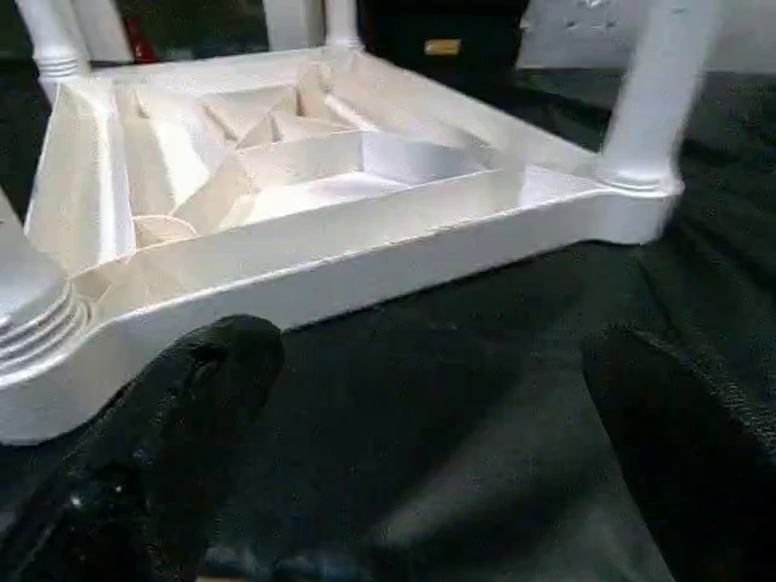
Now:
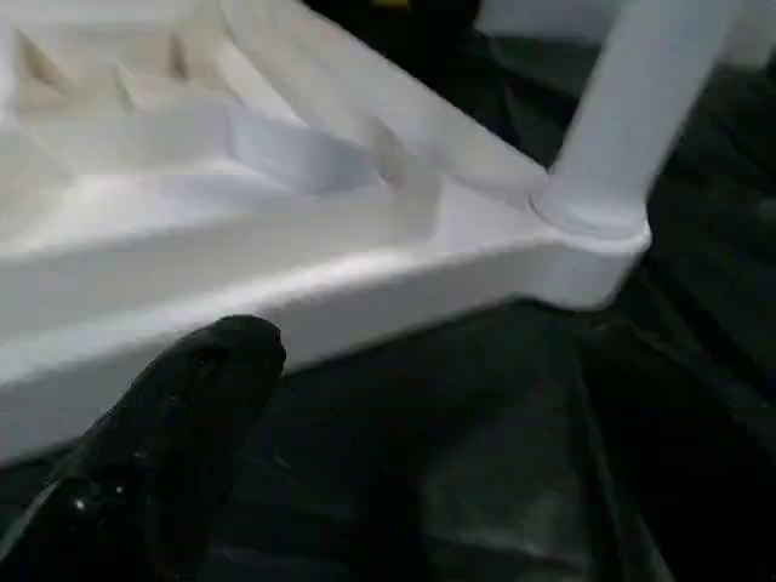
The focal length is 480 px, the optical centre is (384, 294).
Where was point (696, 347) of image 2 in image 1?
[717, 259]
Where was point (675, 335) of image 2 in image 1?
[702, 253]
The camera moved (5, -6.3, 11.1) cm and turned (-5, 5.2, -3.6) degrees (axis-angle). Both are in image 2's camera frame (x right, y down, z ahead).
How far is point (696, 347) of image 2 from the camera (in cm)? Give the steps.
In image 1: (717, 259)
Lens distortion: small
Corrected for the turn = (717, 259) rotated by (5, -5.2, 3.6) degrees = (661, 238)
Shift in y = 238 − 347 = -109 px
Pixels from centre = 238 − 294 = -56 px
Depth = (focal length × move down − pixels from centre × move ahead) ÷ shift = (480 × (-6.3) − (-56) × 11.1) ÷ (-109) = (-3024 − (-621.6)) ÷ (-109) = -2402.4 ÷ (-109) = 22.0 cm
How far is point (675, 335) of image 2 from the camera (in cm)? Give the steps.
In image 1: (702, 253)
Lens distortion: small
Corrected for the turn = (702, 253) rotated by (5, -5.2, 3.6) degrees = (648, 232)
Shift in y = 232 − 335 = -103 px
Pixels from centre = 232 − 294 = -62 px
Depth = (focal length × move down − pixels from centre × move ahead) ÷ shift = (480 × (-6.3) − (-62) × 11.1) ÷ (-103) = (-3024 − (-688.2)) ÷ (-103) = -2335.8 ÷ (-103) = 22.7 cm
